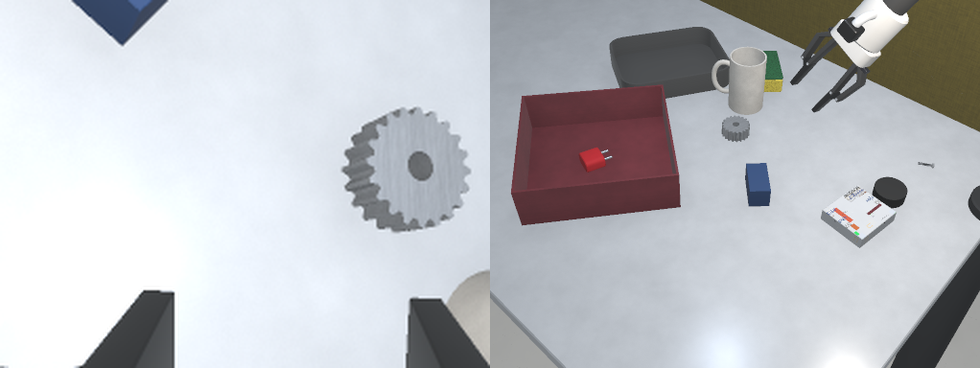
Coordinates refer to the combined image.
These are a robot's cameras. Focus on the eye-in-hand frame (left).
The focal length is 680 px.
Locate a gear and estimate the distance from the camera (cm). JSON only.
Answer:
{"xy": [390, 177], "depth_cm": 28.9}

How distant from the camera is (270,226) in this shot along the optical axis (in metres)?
0.291

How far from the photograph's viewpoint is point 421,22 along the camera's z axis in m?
0.336

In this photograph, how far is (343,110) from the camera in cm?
31.3

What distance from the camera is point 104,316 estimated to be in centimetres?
26.2

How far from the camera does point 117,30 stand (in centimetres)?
27.2

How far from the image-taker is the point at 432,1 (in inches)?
13.42
